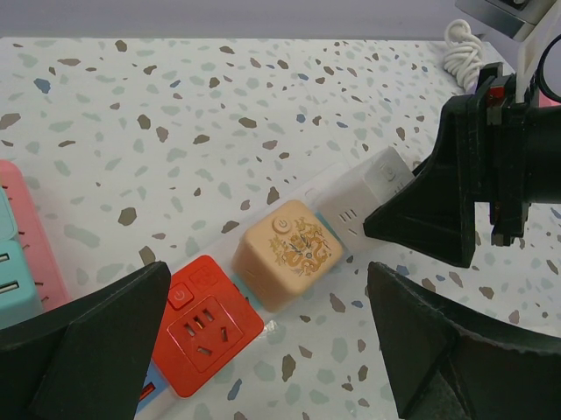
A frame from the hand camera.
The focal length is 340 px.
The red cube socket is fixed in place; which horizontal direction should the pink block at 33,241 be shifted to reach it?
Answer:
Right.
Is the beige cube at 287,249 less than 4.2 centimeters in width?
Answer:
No.
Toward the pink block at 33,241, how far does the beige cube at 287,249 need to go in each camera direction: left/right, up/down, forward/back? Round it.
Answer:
Left: 18 centimeters / up: 0 centimeters / forward: 1 centimeter.
